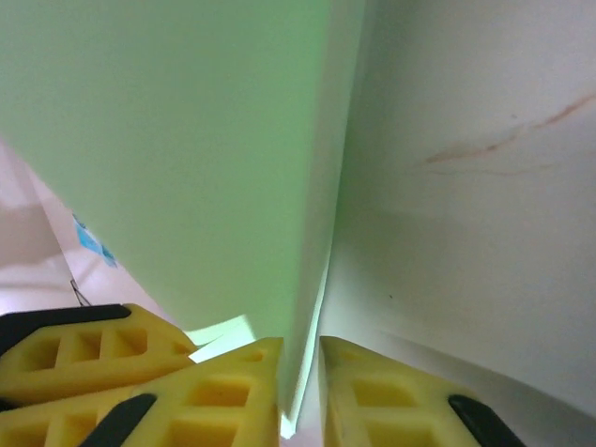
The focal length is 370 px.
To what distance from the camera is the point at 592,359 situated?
0.064 metres

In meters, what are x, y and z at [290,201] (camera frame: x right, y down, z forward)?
(-0.002, -0.006, 0.101)

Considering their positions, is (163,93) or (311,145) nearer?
(311,145)

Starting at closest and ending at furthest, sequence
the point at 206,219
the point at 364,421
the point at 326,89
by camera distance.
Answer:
1. the point at 364,421
2. the point at 326,89
3. the point at 206,219

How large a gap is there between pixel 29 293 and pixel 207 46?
666 millimetres

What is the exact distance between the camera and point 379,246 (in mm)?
90

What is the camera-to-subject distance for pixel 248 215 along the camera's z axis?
0.114 m

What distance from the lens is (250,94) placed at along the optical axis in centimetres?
9.4

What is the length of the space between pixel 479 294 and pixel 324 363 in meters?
0.035

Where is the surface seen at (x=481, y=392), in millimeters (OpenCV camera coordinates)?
(42, 39, 84)

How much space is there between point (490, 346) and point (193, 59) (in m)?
0.103

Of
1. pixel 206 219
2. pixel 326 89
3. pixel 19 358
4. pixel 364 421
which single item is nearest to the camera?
pixel 364 421

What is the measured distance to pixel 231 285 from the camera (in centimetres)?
13.9

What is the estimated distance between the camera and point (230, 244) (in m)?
0.127

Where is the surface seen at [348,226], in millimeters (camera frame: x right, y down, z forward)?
(13, 1, 96)

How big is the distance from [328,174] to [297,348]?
67 mm

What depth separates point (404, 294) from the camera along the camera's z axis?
9.0cm

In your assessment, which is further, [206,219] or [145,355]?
[206,219]

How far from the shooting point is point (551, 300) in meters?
0.065

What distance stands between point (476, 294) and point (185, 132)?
0.095 metres

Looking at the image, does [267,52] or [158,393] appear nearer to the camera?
[158,393]

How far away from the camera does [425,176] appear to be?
0.074m

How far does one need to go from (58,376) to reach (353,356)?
3.21 inches
